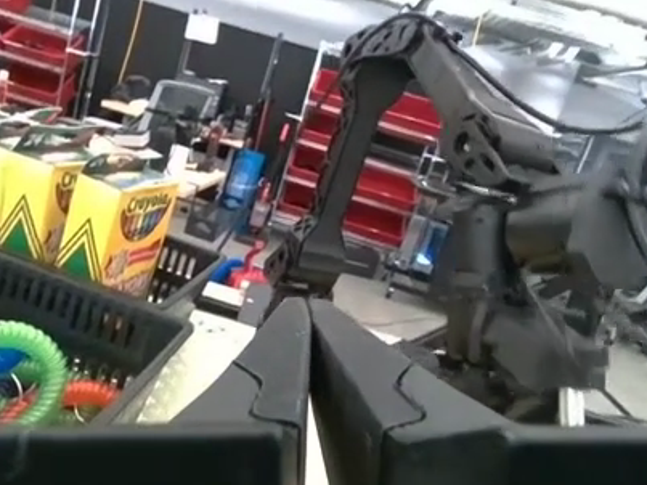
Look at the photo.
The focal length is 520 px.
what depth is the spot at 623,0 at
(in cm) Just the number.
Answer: 386.7
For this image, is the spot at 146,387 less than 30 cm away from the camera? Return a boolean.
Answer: true
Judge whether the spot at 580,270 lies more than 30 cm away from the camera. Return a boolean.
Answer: true
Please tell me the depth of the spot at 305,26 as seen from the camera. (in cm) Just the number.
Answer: 431.2
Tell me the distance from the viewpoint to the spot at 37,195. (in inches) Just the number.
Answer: 10.0
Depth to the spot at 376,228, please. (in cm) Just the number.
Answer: 426.4
